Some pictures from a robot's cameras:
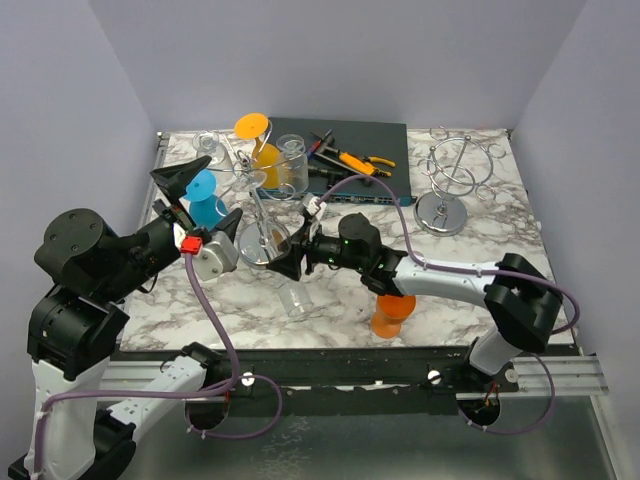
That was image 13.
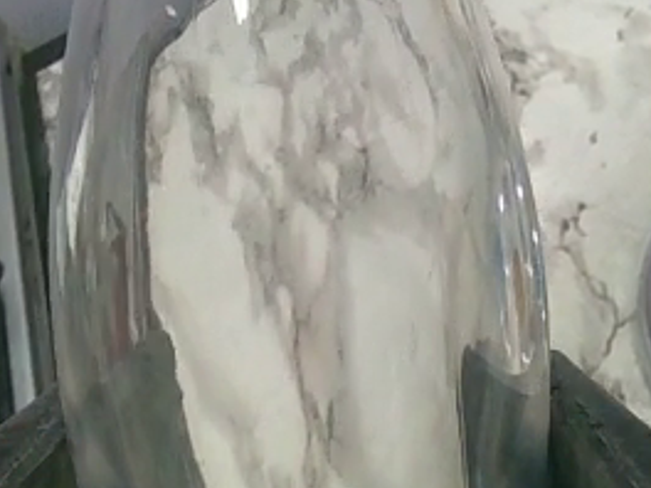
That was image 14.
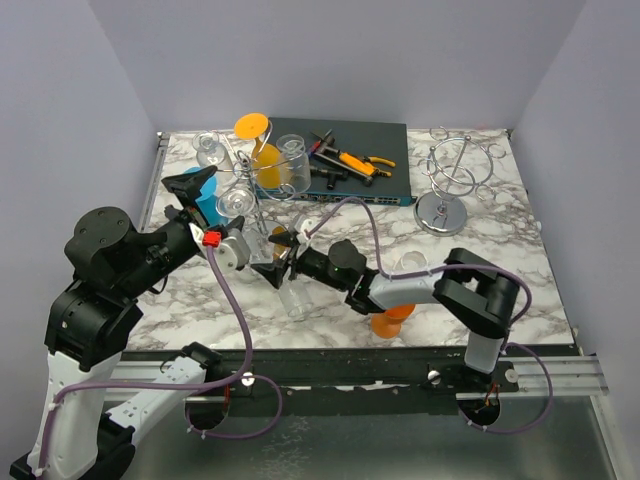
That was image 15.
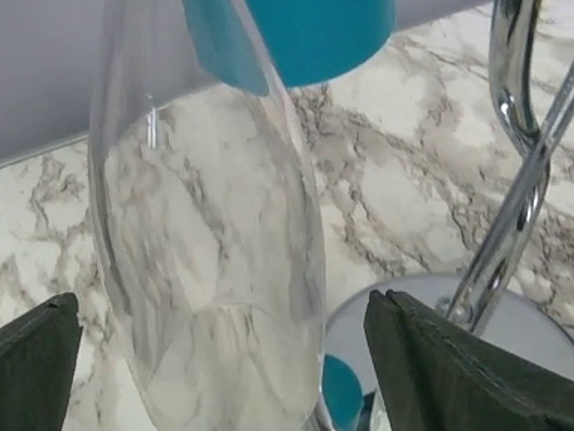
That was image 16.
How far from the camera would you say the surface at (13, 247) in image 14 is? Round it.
48 centimeters
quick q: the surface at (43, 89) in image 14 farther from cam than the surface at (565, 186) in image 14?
Yes
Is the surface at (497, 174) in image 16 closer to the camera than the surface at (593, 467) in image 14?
No
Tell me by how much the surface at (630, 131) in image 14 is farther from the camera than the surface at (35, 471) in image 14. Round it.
28 centimeters
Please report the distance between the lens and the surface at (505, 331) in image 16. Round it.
31 centimeters
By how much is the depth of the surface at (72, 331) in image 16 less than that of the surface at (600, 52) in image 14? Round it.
26 centimeters
